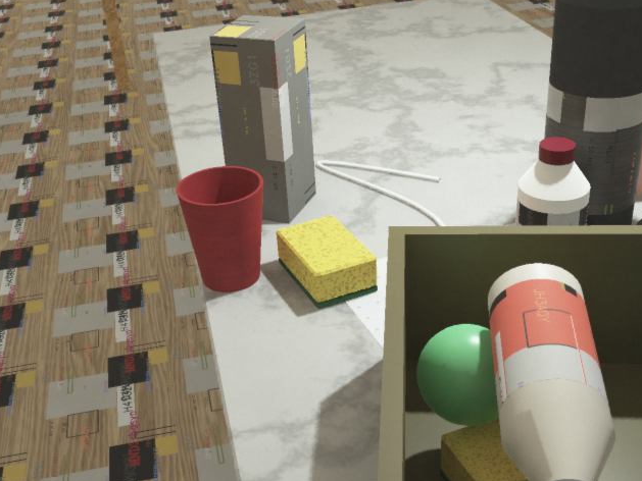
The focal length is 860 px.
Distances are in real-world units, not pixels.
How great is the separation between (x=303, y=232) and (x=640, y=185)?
367 millimetres

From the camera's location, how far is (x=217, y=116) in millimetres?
1187

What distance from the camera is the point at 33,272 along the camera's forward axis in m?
2.07

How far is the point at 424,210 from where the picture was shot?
2.989 ft

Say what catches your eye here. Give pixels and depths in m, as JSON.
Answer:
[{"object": "ball", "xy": [459, 375], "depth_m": 0.545}, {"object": "cup", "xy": [225, 224], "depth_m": 0.757}, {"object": "box", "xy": [266, 108], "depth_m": 0.851}]

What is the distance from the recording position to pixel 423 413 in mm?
643

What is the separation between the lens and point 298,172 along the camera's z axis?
2.993ft

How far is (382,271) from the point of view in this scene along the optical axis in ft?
2.69

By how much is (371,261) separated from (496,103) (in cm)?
48.6

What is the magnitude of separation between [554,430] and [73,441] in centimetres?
127.0

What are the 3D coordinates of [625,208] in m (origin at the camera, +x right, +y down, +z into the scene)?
(0.284, -0.030, 0.816)

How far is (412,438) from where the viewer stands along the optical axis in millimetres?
620

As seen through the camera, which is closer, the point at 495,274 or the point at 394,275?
the point at 394,275

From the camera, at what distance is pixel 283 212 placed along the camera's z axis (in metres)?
0.91

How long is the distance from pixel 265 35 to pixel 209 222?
0.20 metres

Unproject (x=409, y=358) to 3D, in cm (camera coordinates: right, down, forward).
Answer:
(7.1, 9.5, 69.8)
